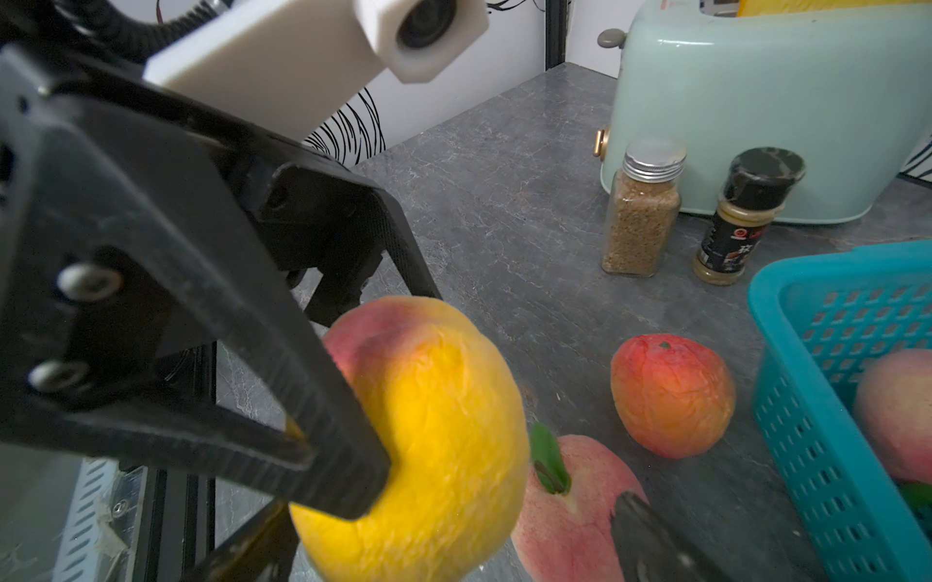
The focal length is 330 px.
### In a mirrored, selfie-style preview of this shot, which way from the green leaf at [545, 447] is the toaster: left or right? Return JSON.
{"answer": "left"}

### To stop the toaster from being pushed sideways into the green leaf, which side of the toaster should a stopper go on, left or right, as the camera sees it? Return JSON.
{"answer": "left"}

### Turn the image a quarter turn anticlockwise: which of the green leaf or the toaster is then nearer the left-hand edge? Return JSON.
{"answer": "the toaster"}

